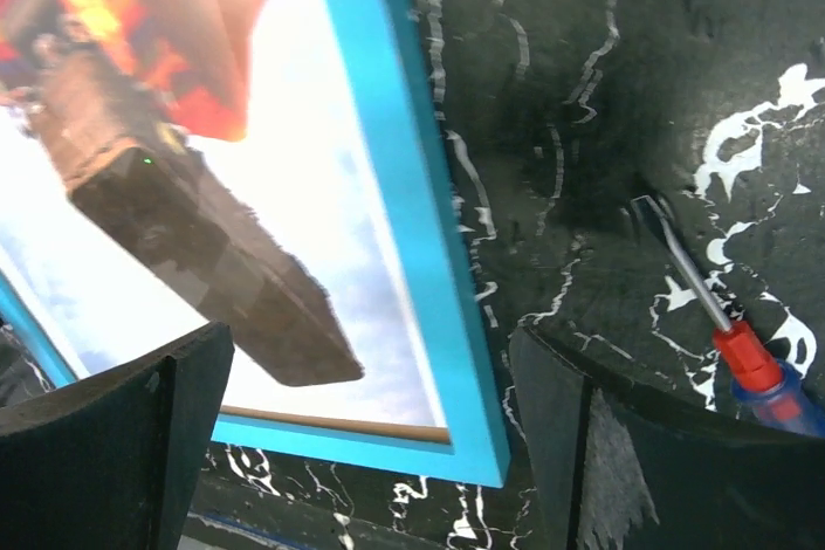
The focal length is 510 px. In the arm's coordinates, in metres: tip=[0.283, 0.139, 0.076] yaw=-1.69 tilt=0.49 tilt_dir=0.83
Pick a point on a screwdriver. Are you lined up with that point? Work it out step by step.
Screwdriver: at (767, 389)
Where the gripper would land: (427, 248)
Gap right in the image ~ 0.121 m
Gap up in the image ~ -0.029 m
Image right, in the arm's axes = (cos(yaw), sin(yaw)) = (cos(-1.69), sin(-1.69)) = (-0.119, -0.993)
Image up, in the arm's axes = (-sin(yaw), cos(yaw)) = (0.993, -0.119)
Move = gap right * image right + gap up * image up = 0.121 * (-0.119, -0.993) + (-0.029) * (0.993, -0.119) = (-0.043, -0.117) m
Goal = tip + move = (0.283, 0.139) + (-0.043, -0.117) = (0.240, 0.022) m
Length of the move = sqrt((-0.043)**2 + (-0.117)**2) = 0.125 m
Lined up (within 0.02 m)? 0.125 >= 0.02, so no
